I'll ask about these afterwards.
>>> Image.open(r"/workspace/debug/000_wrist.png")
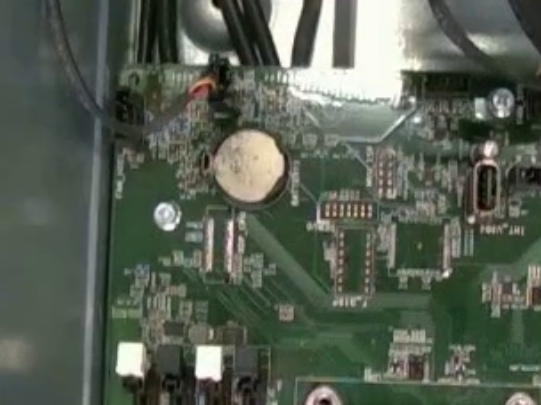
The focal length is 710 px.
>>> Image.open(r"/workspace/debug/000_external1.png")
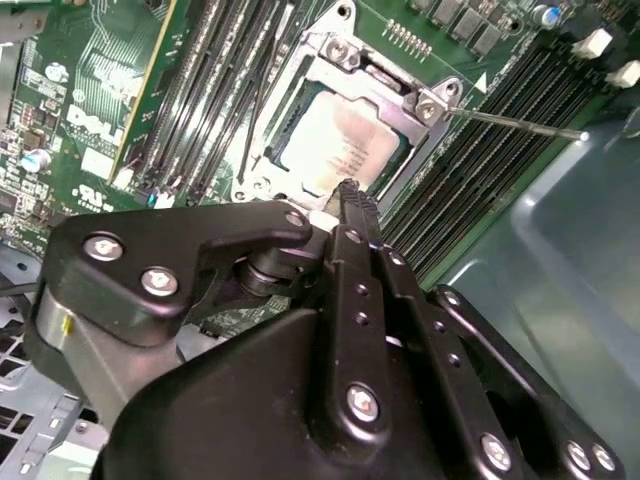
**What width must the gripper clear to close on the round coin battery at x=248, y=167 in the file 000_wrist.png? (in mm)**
Around 21 millimeters, I'd say.

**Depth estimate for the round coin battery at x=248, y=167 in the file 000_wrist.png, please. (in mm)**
Roughly 196 millimeters.

